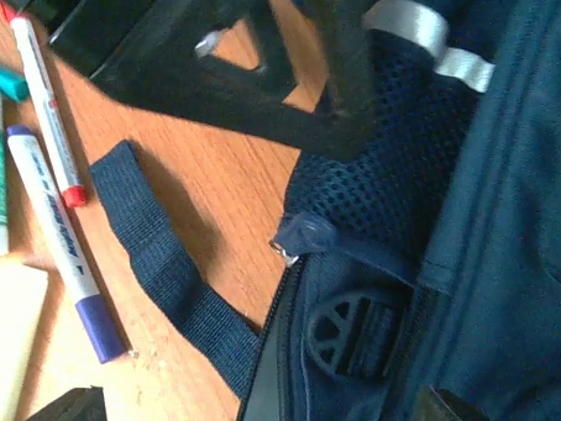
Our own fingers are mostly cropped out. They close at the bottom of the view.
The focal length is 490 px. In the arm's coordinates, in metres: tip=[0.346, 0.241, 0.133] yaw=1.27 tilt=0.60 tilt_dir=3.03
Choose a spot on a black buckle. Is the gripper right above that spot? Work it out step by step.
Black buckle: pixel (345, 325)
Going straight down, the gripper lands at: (281, 377)
Error right in the image ~ 0.020 m
Error up in the image ~ 0.016 m
Image right, in the arm's axes = (cos(yaw), sin(yaw)) = (cos(1.27), sin(1.27)) = (0.296, 0.955)
Image up, in the arm's axes = (-sin(yaw), cos(yaw)) = (-0.955, 0.296)
Move = error right * image right + error up * image up = 0.020 * (0.296, 0.955) + 0.016 * (-0.955, 0.296) = (-0.009, 0.024) m
Goal = tip + move = (0.346, 0.241) + (-0.009, 0.024) = (0.337, 0.265) m
Distance to move = sqrt((-0.009)**2 + 0.024**2) = 0.026 m
Lined up (within 0.02 m)? 0.026 >= 0.02, so no
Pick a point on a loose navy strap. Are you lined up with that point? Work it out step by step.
Loose navy strap: pixel (167, 272)
Going straight down, the gripper lands at: (281, 377)
Error right in the image ~ -0.051 m
Error up in the image ~ 0.036 m
Image right, in the arm's axes = (cos(yaw), sin(yaw)) = (cos(1.27), sin(1.27)) = (0.296, 0.955)
Image up, in the arm's axes = (-sin(yaw), cos(yaw)) = (-0.955, 0.296)
Move = error right * image right + error up * image up = -0.051 * (0.296, 0.955) + 0.036 * (-0.955, 0.296) = (-0.049, -0.038) m
Goal = tip + move = (0.346, 0.241) + (-0.049, -0.038) = (0.297, 0.203) m
Distance to move = sqrt((-0.049)**2 + (-0.038)**2) = 0.062 m
Lined up (within 0.02 m)? 0.062 >= 0.02, so no
